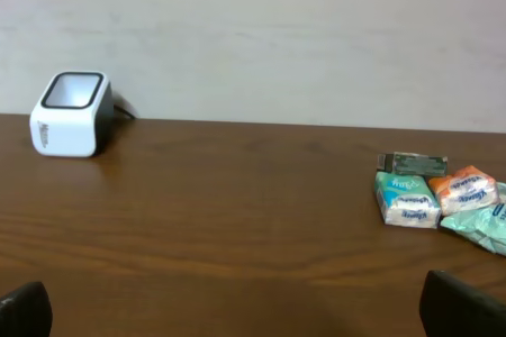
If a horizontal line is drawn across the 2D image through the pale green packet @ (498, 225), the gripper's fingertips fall below it.
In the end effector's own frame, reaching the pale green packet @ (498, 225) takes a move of 260 millimetres right, 115 millimetres down and 227 millimetres forward.
